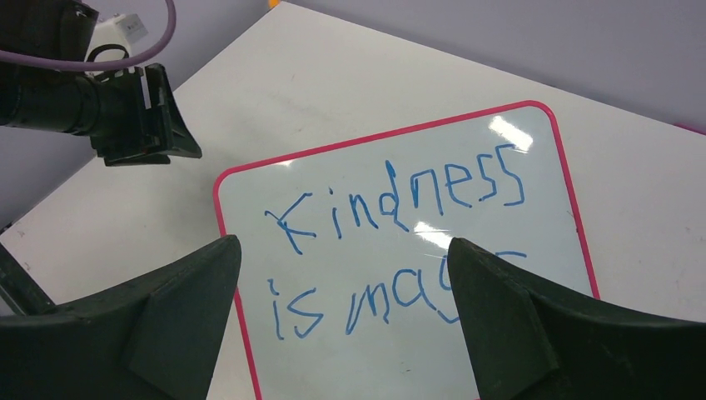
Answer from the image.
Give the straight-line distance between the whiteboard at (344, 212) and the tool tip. roughly 8.2 in
